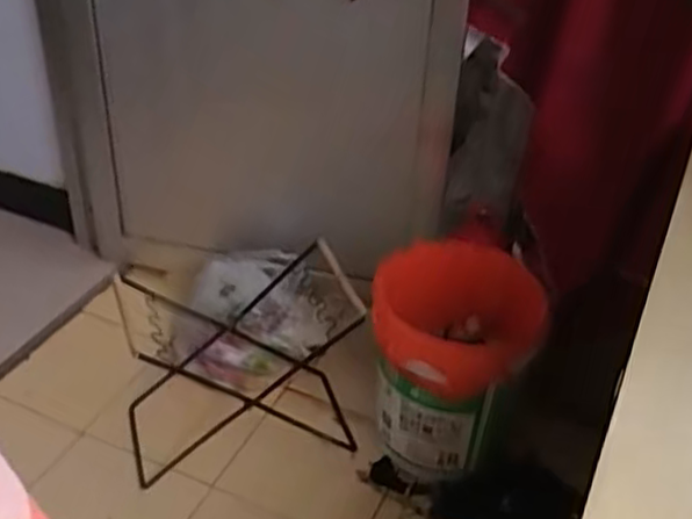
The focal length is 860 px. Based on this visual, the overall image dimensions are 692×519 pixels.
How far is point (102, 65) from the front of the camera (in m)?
1.726

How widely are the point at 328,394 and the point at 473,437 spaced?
13.76 inches

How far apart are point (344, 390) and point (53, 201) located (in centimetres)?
84.7

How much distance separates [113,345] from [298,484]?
53.8 centimetres

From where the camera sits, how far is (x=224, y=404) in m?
1.596

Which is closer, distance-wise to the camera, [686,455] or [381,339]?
[686,455]

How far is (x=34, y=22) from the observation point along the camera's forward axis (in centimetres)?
181.9

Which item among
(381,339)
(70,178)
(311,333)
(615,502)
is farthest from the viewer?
(70,178)

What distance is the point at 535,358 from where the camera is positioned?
1537mm

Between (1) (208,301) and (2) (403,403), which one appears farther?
(1) (208,301)

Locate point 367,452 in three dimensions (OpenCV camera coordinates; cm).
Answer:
(4.2, 37.4, 165.6)

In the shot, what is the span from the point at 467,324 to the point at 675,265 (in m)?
0.728

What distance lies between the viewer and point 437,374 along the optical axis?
140.8 cm

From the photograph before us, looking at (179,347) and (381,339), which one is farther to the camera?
(179,347)

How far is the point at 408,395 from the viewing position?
151.9 cm

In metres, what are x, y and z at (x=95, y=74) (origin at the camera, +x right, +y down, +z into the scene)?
(-0.509, -0.375, 1.754)

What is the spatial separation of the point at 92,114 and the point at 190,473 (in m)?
0.776

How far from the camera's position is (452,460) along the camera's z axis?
155.3 cm

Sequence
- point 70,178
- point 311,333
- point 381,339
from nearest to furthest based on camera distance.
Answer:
point 381,339 < point 311,333 < point 70,178

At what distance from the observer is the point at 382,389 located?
5.156ft

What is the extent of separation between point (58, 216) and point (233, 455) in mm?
800

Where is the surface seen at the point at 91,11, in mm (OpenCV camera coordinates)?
(-492, -480, 1668)

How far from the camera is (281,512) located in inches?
60.13
